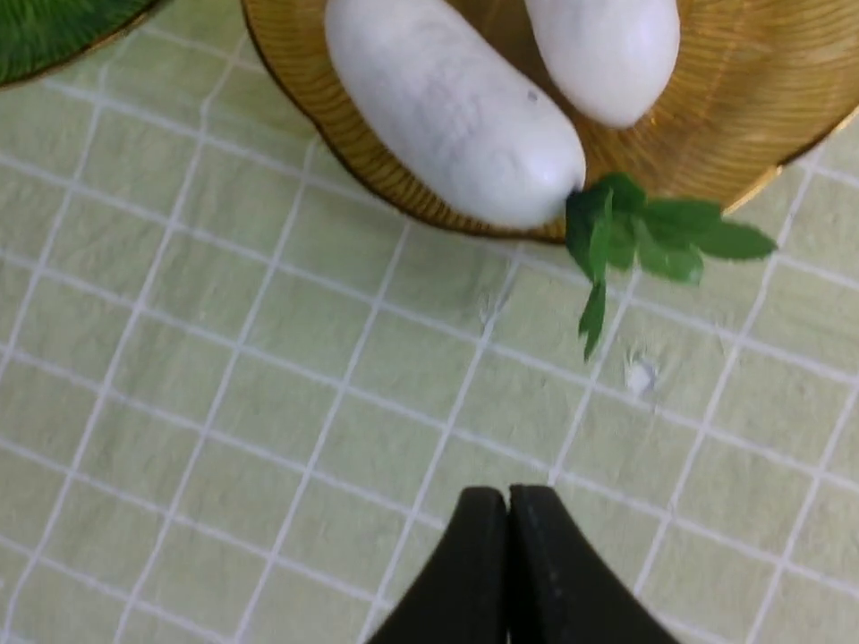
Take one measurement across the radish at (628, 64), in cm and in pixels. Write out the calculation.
Real size ≈ 4.7 cm
Edges: (545, 64), (675, 64)
Size in the image = 675 - 545 = 130 px
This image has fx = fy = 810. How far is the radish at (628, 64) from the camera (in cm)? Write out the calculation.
Distance from the camera = focal length * real size / size in the image = 810 * 4.7 / 130 = 29.3 cm
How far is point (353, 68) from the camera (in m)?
0.302
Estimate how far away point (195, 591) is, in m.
0.353
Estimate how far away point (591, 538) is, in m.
0.338
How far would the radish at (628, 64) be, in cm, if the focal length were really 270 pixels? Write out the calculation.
Distance from the camera = focal length * real size / size in the image = 270 * 4.7 / 130 = 9.8 cm
